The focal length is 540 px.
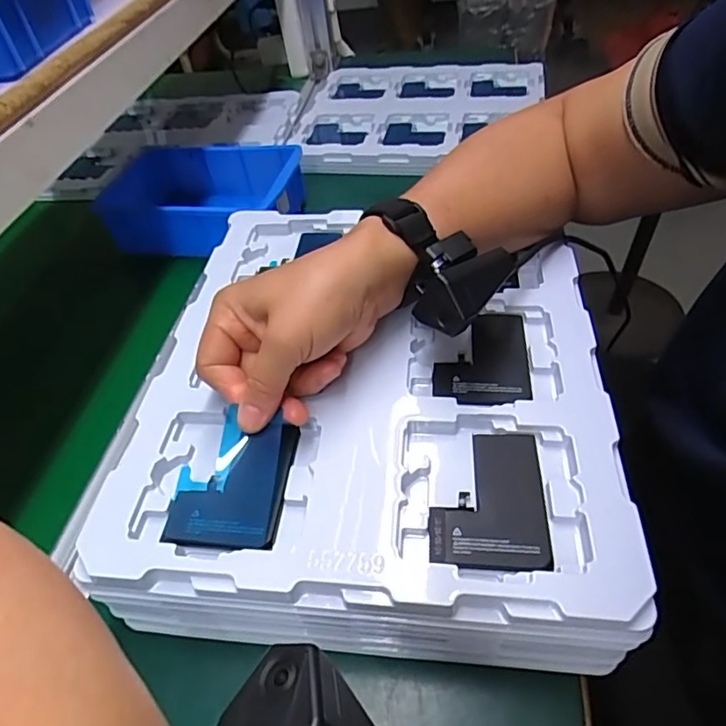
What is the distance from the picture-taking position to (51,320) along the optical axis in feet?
1.858

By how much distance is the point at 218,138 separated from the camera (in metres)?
0.797

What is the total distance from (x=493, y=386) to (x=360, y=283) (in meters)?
0.105

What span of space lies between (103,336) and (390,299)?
41.9cm

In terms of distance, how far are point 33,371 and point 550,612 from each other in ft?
1.798

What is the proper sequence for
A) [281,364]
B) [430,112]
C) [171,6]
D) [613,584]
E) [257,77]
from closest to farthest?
[613,584] < [281,364] < [171,6] < [430,112] < [257,77]

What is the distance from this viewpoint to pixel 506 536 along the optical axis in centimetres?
26.5

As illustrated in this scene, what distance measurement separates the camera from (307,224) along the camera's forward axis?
0.458 m

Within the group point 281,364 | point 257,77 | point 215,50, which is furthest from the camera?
point 257,77

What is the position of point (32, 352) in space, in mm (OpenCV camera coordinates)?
(-345, -11, 562)

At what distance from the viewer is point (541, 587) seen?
242 mm

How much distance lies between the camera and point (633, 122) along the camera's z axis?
31.1 cm

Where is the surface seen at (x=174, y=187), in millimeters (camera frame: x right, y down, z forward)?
(-222, -206, 631)

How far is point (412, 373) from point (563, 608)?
0.509 feet

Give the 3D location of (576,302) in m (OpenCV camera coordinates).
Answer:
(0.145, -0.041, 0.366)

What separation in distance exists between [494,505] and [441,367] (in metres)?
0.097

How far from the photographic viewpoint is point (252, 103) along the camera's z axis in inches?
32.27

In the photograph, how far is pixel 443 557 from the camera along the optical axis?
10.27 inches

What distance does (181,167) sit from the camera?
2.025ft

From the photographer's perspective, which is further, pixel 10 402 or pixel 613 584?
pixel 10 402

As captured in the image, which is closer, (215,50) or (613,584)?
(613,584)

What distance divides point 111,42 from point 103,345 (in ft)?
1.036

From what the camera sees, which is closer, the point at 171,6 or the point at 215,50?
the point at 171,6
